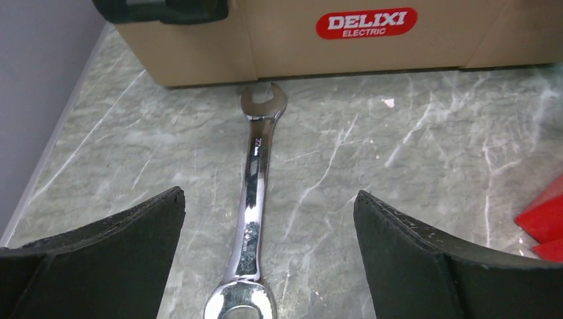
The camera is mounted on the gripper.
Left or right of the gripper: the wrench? left
